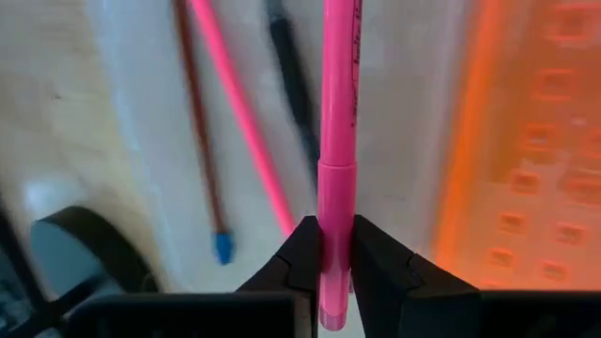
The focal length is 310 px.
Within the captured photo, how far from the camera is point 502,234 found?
0.381ft

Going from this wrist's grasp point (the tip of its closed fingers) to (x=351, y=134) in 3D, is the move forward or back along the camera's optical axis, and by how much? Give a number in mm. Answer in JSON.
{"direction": "back", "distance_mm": 28}

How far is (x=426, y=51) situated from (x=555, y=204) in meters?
0.069

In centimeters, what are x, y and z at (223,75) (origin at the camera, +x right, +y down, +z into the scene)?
(-3.7, -4.5, 14.0)

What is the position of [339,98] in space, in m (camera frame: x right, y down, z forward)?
(0.009, -0.019, 0.077)

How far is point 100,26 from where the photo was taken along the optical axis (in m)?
0.175

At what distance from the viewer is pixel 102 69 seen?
0.189 meters

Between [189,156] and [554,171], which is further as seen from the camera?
[189,156]

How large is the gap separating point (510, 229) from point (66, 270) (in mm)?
362

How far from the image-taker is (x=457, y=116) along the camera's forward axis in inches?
4.24

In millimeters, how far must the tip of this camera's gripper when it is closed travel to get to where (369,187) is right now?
33

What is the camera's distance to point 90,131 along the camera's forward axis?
0.224 metres

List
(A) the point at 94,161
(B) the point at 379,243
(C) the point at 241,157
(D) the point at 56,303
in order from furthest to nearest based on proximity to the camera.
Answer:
(D) the point at 56,303 > (A) the point at 94,161 > (C) the point at 241,157 > (B) the point at 379,243

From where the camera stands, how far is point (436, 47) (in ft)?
0.333

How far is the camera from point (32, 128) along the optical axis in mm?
264

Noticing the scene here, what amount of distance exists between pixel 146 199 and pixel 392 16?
0.205 meters

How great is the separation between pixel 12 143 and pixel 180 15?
0.901ft

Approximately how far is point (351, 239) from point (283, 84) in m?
0.073

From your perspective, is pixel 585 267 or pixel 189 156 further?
pixel 189 156

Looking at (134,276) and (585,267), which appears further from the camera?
(134,276)

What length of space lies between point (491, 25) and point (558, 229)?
0.074 meters

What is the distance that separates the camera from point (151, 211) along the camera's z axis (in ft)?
0.748

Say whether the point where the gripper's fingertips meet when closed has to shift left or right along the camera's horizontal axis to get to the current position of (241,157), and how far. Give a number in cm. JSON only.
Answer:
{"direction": "left", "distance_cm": 4.2}

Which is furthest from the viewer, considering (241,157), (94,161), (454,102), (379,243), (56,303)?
(56,303)

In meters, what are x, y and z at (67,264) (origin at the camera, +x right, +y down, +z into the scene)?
(-0.222, 0.087, 0.282)

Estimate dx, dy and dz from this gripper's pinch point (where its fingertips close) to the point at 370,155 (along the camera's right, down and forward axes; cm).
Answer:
(1.8, -2.6, 1.8)

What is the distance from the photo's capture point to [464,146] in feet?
0.363
